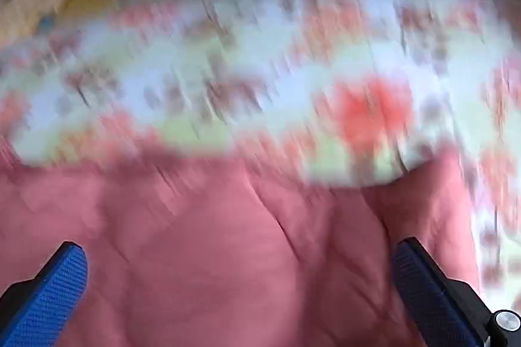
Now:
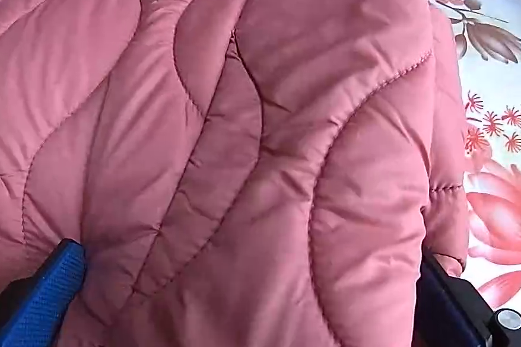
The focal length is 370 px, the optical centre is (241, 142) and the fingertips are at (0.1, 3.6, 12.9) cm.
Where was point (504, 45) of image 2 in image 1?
out of view
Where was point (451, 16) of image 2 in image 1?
[518, 262]
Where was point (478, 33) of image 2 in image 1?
out of view
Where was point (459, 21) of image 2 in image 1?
out of view
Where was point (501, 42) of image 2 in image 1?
out of view
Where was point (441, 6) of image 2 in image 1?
[509, 241]
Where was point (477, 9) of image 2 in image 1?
out of view
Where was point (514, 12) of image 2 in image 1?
out of view
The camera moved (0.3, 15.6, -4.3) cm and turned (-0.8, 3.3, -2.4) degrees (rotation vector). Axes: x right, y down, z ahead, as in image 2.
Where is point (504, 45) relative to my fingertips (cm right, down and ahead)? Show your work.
In image 1: out of view, so can't triangulate
Depth ≈ 18.8 cm
Right of the camera ≈ 17.0 cm
Down from the camera ≈ -6.3 cm
Offset = (right, down, depth) - fingertips = (17.0, -6.3, 18.8) - (0.1, 3.6, 12.9) = (16.9, -9.9, 5.9) cm
Between the fingers? no
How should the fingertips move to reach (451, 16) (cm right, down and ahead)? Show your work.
In image 1: (518, 262)
Lens distortion: too large to triangulate
Depth ≈ 21.1 cm
Right of the camera ≈ 14.3 cm
Down from the camera ≈ -8.6 cm
Offset = (right, down, depth) - fingertips = (14.3, -8.6, 21.1) - (0.1, 3.6, 12.9) = (14.2, -12.2, 8.2) cm
Between the fingers? no
